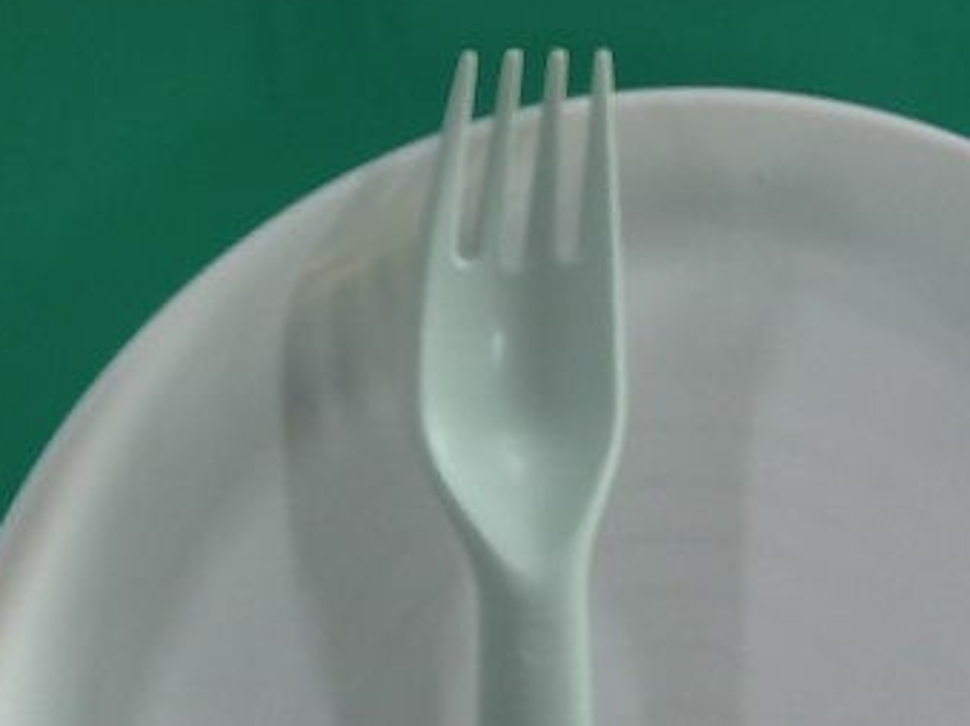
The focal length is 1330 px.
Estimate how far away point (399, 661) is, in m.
0.170
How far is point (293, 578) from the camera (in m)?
0.170
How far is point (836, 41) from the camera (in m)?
0.186
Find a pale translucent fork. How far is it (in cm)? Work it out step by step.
Location: (525, 395)
Edge pixels: (427, 451), (616, 451)
Span in pixels = 616 − 427 = 189 px
Real span ≈ 2.3 cm
Distance = focal length × real span / span in pixels = 1330 × 2.3 / 189 = 16.2 cm
